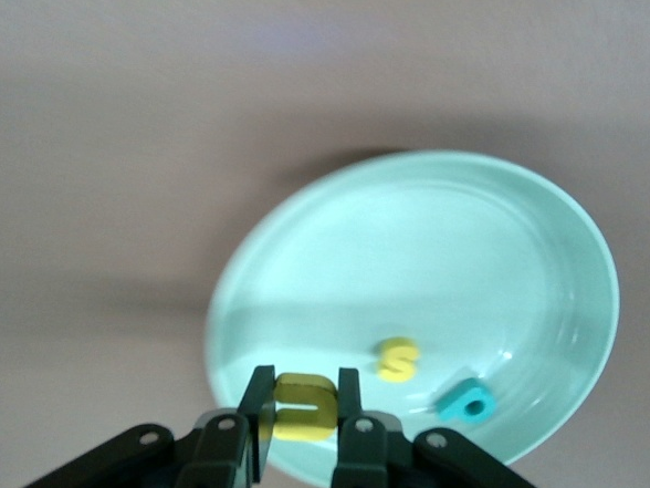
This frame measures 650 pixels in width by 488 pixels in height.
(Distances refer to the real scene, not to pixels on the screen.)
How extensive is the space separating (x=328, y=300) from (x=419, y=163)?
82 millimetres

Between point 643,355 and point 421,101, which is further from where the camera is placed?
point 643,355

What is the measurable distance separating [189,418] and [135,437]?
0.152 m

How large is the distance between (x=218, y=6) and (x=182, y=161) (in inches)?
2.56

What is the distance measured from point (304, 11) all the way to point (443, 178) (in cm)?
8.9

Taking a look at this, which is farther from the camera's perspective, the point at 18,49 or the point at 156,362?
the point at 156,362

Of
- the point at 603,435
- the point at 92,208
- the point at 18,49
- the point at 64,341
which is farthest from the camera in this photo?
the point at 603,435

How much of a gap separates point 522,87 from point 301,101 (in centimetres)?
9.7

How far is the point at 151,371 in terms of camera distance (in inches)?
9.27

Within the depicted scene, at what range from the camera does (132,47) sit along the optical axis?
0.564 ft

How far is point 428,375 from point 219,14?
0.671 ft

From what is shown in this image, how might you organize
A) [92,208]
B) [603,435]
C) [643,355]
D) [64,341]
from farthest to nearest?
1. [603,435]
2. [643,355]
3. [64,341]
4. [92,208]

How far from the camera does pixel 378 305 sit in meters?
0.218

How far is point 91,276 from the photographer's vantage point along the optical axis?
0.211 metres

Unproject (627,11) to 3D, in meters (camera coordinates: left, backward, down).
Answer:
(-0.127, -0.173, -0.097)

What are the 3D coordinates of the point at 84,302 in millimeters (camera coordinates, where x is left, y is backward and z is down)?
(121, -217, 29)

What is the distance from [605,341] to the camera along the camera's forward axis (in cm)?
20.8

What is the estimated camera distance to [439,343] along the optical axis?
0.230 m

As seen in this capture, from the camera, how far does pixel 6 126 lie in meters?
0.182

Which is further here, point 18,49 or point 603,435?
point 603,435

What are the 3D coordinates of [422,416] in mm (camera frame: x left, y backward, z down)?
(-58, -250, 101)

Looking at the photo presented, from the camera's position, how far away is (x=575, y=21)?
174mm

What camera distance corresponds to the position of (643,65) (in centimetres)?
18.2
